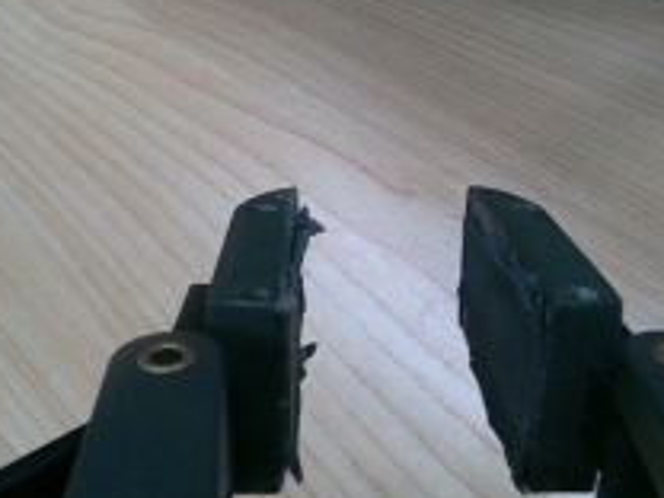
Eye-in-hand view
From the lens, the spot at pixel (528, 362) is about 0.08m away.
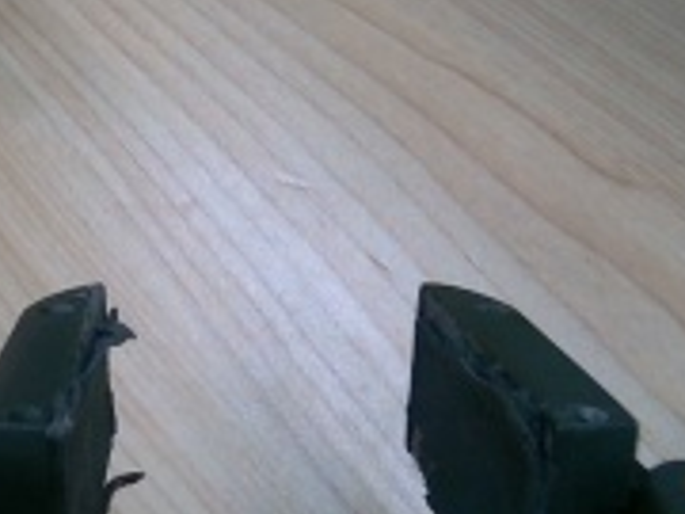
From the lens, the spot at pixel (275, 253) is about 0.17m away.
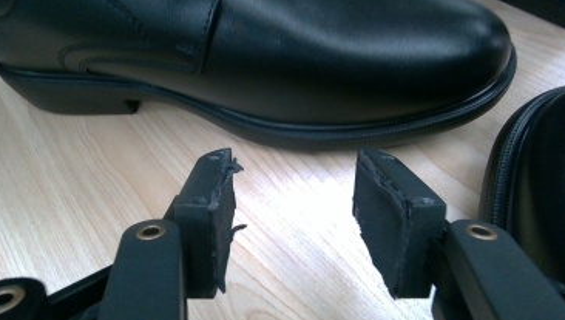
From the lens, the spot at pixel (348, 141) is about 0.16m away.
